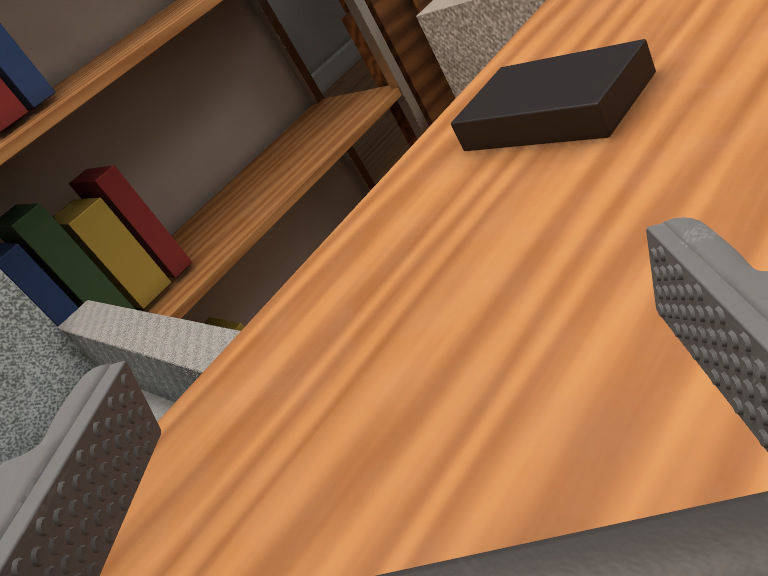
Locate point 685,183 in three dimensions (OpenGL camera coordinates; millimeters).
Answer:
(185, 64, -439)

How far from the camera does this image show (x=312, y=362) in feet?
1.60

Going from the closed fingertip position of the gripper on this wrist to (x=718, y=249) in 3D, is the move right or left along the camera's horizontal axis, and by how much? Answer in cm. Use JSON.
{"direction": "right", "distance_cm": 5.8}

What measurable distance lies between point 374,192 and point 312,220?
4.542 ft

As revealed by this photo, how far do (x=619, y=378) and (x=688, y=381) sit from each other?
32mm

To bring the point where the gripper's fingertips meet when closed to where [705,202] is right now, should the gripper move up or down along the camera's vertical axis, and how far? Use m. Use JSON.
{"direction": "up", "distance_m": 0.060}

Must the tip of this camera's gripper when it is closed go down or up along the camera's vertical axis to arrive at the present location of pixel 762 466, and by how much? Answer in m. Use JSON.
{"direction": "down", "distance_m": 0.060}

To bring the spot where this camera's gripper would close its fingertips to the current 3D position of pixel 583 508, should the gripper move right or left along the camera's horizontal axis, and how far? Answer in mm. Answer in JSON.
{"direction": "right", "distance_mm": 84}

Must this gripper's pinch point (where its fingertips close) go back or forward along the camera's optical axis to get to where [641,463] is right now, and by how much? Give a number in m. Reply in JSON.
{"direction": "forward", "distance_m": 0.154}

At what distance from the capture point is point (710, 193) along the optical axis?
420mm

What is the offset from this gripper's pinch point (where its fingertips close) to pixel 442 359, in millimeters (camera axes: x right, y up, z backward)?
(34, -32, -271)

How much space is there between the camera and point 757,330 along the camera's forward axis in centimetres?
10.3

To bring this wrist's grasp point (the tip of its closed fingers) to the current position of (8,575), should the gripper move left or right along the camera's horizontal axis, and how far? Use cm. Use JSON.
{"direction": "left", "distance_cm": 5.5}

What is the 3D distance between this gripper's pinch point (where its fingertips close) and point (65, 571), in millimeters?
73

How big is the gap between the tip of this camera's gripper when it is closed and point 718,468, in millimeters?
200

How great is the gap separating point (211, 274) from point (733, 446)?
1239mm

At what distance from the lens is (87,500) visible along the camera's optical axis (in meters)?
0.12

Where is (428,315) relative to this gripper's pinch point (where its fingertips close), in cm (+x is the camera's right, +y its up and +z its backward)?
(2.8, -0.8, -31.2)

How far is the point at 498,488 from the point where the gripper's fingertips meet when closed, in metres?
0.20

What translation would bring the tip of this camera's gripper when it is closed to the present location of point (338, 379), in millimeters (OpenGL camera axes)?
(-30, -49, -307)
